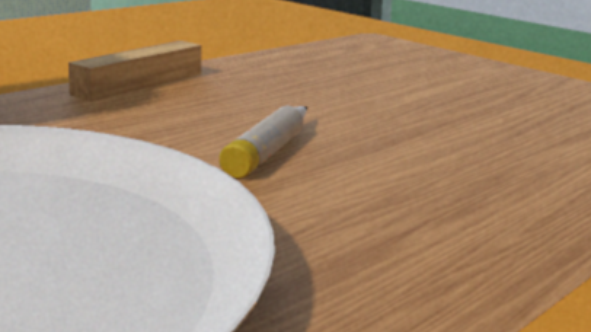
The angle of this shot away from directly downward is 69 deg.
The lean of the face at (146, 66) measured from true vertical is 0 deg.
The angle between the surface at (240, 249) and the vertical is 58 deg.
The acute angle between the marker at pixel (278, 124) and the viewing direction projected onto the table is 19 deg.
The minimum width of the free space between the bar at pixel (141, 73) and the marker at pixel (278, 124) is 0.104 metres.
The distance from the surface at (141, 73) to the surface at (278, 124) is 0.128 metres.
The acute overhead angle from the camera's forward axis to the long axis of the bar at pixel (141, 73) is 36 deg.
